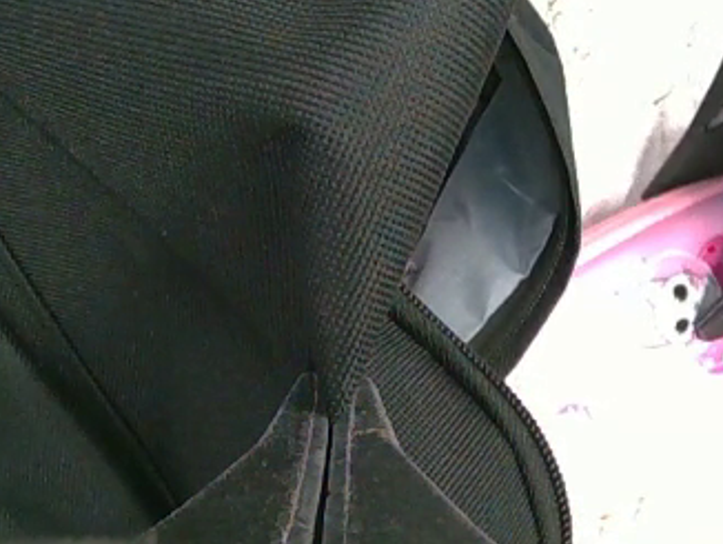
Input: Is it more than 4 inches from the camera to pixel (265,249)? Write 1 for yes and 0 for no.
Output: 1
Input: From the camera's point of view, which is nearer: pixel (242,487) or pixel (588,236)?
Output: pixel (242,487)
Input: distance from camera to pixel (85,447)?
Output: 8.7 inches
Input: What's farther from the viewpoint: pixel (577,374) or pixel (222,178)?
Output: pixel (577,374)
